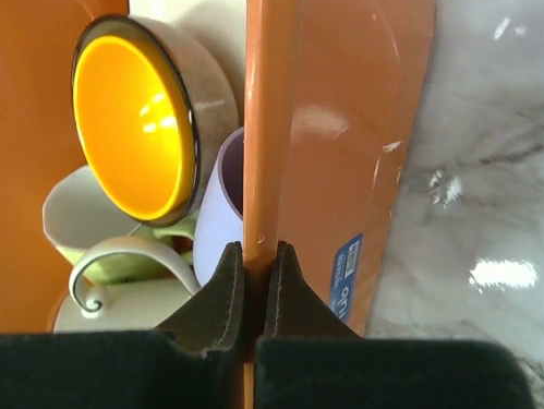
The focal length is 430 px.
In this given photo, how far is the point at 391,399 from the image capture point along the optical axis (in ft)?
0.10

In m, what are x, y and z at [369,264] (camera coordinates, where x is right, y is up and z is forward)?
(0.058, -0.036, 0.257)

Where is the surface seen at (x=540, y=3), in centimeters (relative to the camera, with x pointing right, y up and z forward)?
(12.4, 9.3, 19.2)

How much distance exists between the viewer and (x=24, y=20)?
11.32 inches

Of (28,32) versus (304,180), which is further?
(28,32)

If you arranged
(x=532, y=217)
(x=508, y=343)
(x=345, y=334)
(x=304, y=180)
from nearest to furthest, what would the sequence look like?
(x=345, y=334) → (x=304, y=180) → (x=532, y=217) → (x=508, y=343)

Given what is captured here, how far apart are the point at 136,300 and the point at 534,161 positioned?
0.787 ft

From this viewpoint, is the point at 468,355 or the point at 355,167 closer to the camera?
the point at 468,355

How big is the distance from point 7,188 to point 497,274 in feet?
1.08

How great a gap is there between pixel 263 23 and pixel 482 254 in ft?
0.65

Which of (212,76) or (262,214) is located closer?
(262,214)

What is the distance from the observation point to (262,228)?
4.72 inches

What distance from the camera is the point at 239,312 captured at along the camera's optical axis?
0.09m

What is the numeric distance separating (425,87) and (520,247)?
10.1cm

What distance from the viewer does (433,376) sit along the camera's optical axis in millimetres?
32

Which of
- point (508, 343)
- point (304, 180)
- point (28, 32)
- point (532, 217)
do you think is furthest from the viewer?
point (28, 32)

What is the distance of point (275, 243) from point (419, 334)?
0.20m

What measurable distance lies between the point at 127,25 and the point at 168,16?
6.3 cm

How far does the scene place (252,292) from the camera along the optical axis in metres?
0.10

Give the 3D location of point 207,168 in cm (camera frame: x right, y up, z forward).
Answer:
(-3.5, 2.0, 23.7)

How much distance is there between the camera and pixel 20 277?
32.9 centimetres

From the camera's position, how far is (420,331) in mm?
281

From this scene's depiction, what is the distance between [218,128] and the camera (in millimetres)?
243
